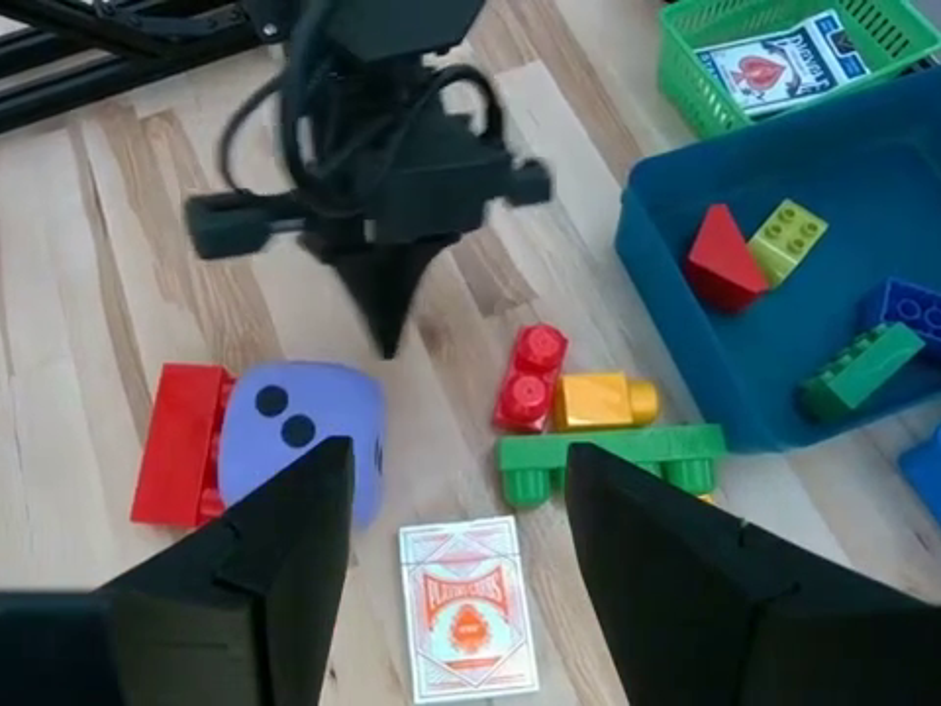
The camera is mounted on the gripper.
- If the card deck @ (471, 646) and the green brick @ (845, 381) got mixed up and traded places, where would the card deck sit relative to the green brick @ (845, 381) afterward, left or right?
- Right
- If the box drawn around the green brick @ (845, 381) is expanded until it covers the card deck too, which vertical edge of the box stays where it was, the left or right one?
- Right
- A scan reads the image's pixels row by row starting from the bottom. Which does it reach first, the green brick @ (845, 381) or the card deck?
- The card deck
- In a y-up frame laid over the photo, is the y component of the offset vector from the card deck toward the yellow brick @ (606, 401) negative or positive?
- Positive
